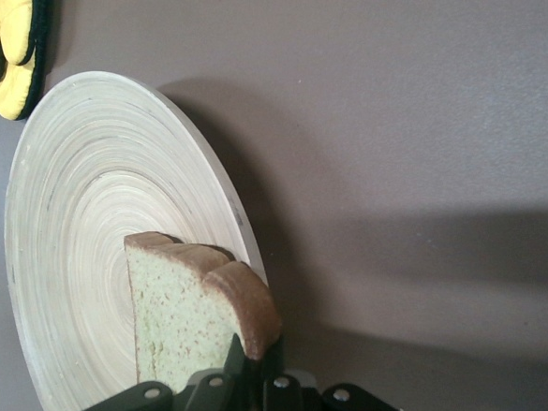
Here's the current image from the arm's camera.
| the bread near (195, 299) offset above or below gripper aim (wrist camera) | 1 inch up |
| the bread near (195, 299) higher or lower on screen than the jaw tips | higher |
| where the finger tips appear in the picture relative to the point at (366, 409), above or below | above |
